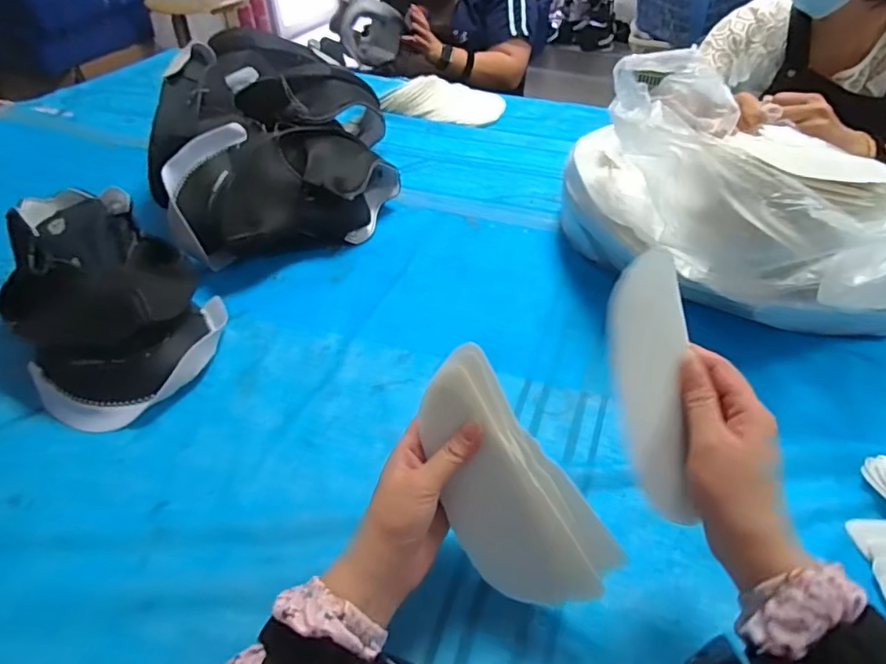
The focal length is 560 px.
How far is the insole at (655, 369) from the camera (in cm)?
35.2
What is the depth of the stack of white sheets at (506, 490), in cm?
38.4
